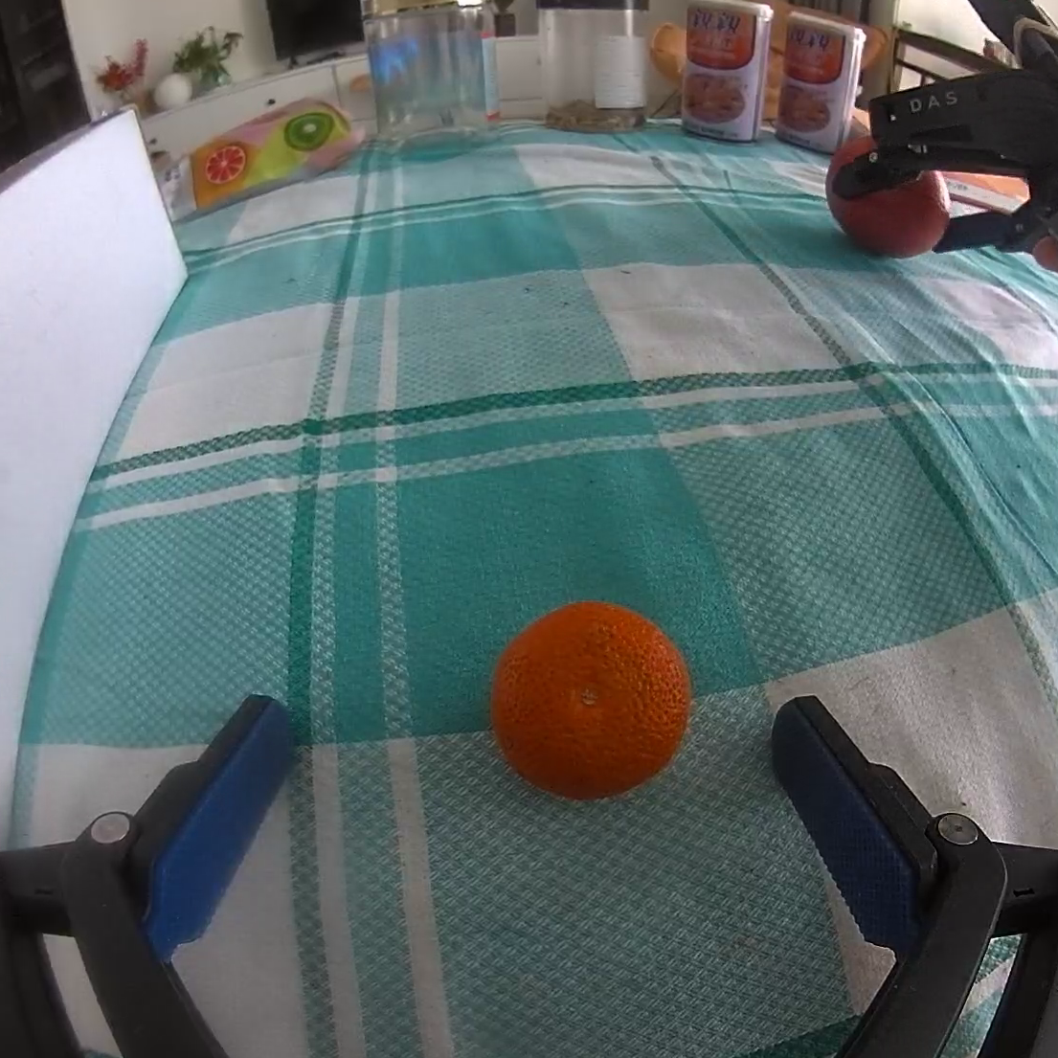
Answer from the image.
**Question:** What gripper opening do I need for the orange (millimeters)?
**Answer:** 34

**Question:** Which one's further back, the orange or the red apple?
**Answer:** red apple

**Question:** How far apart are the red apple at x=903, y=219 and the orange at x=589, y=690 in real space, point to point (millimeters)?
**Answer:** 272

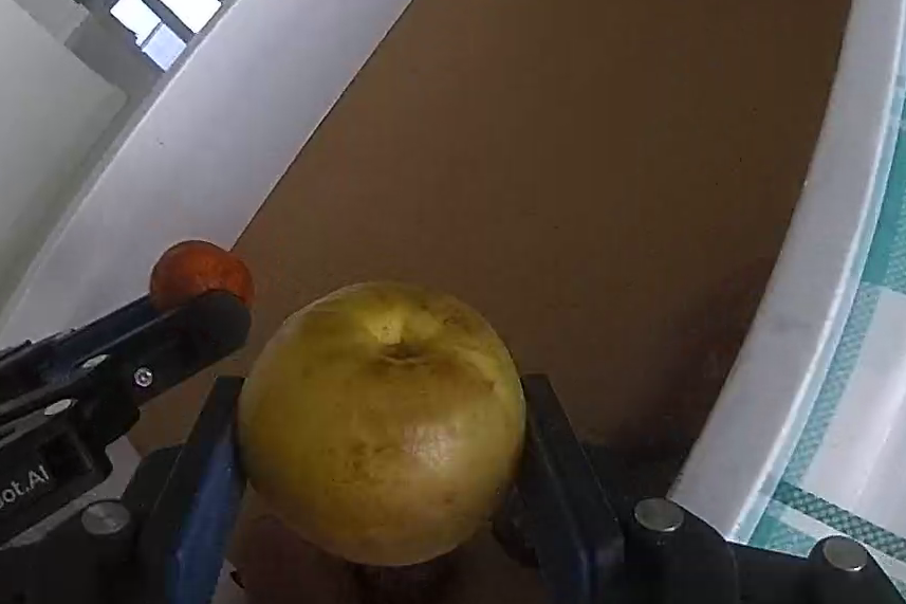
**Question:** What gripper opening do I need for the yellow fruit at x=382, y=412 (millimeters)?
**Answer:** 45

